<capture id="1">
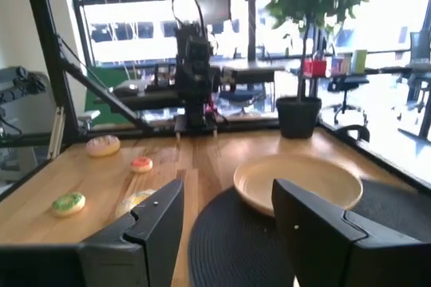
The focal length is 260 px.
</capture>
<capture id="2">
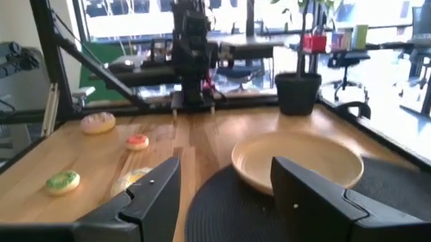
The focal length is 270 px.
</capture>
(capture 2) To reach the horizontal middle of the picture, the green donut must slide right.
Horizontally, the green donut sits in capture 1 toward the left.
